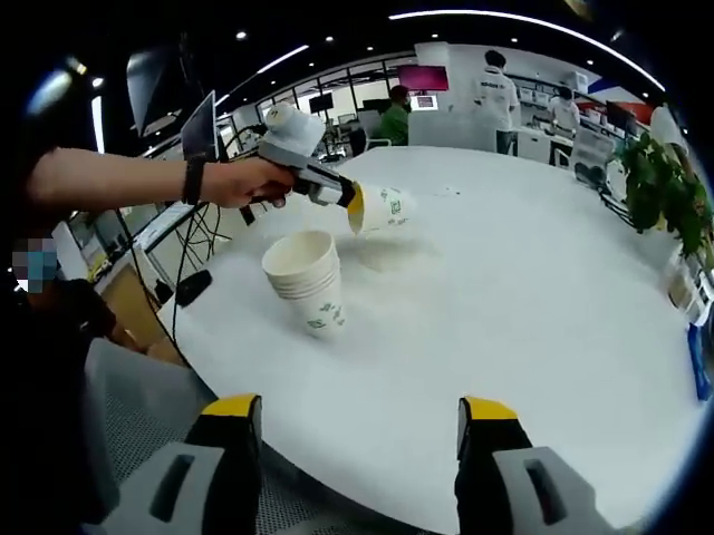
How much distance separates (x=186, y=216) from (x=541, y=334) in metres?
0.67

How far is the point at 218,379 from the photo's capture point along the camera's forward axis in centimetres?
25.1

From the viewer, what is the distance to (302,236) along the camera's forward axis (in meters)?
0.25

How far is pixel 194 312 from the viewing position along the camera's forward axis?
0.36 m

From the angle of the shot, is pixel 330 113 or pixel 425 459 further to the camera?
pixel 330 113

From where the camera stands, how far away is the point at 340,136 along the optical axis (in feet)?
11.86

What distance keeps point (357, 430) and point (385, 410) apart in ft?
0.11

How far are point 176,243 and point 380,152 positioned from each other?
198.1 cm

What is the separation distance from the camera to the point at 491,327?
241 mm

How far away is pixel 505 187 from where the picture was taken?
20.10 inches

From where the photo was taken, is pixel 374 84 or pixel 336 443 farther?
pixel 374 84

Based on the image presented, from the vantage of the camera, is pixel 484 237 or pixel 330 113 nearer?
pixel 484 237

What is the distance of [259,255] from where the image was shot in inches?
17.93

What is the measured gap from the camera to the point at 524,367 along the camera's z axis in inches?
7.60

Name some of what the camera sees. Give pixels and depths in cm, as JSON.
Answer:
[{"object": "large round white table", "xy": [536, 334], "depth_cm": 21.5}]

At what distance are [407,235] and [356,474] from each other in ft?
1.21

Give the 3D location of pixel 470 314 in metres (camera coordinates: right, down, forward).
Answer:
(0.137, 0.037, 0.260)

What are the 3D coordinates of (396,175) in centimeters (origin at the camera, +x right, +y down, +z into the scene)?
(12.2, -34.0, 66.9)
